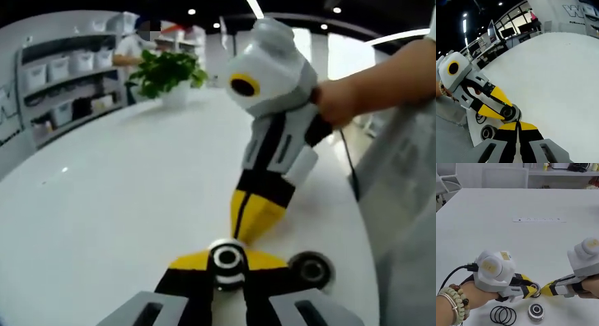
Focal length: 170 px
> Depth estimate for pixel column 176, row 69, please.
649 mm.
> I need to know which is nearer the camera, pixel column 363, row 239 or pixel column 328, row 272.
Pixel column 328, row 272.
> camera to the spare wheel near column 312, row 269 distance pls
97 mm.
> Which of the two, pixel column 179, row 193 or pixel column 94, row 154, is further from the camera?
Pixel column 94, row 154.
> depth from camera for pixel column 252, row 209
128 mm.
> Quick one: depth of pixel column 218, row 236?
157 mm.
